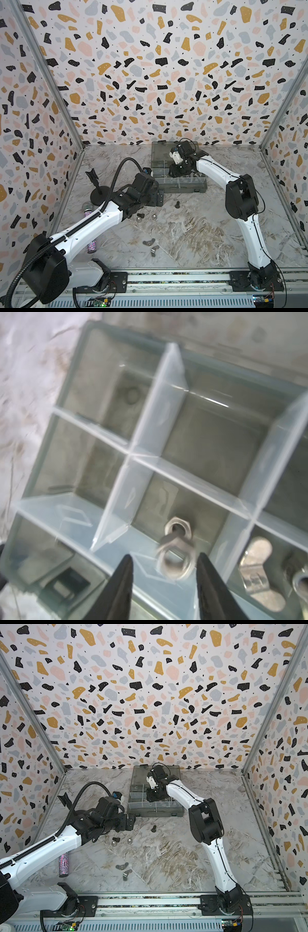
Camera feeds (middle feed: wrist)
### Given the gripper's current pointing direction, how far ahead of the fingertips is the round-holed nut at (x=307, y=586) (centimeters)?
About 0.5 centimeters along the axis.

### Teleop question: on the wrist feed, do I drive up or down to aim at the round-holed nut at (x=307, y=586)?
Down from the camera's view.

### how do i move the hand so it points straight at the wing nut at (x=258, y=568), left/right and up/down
Use centimeters.
Roughly 6.3 centimeters to the right and 2.4 centimeters down.

